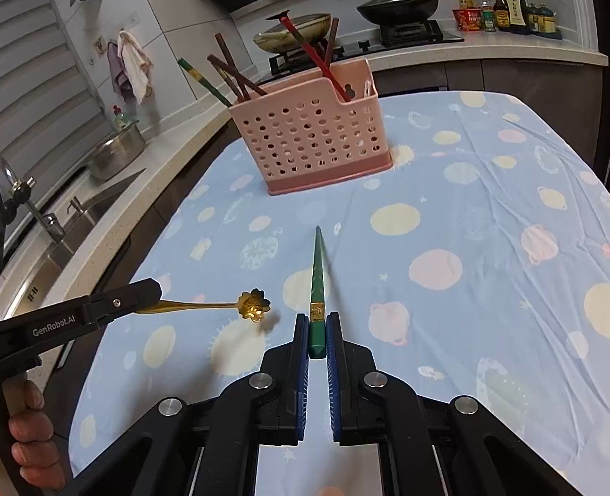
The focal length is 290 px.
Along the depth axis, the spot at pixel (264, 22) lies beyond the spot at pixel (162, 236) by 63.5 cm.
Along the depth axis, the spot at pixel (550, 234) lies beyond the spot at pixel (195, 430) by 15.1 cm.
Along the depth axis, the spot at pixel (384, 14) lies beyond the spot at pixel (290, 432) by 69.4 cm.
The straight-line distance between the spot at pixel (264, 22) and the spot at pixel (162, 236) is 124.8 cm.
